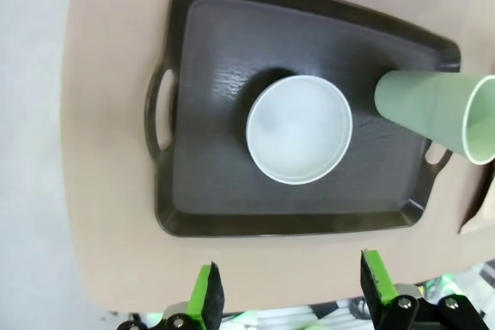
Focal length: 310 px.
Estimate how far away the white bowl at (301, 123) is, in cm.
35.9
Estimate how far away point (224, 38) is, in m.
0.315
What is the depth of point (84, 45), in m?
0.261
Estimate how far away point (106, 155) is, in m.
0.309
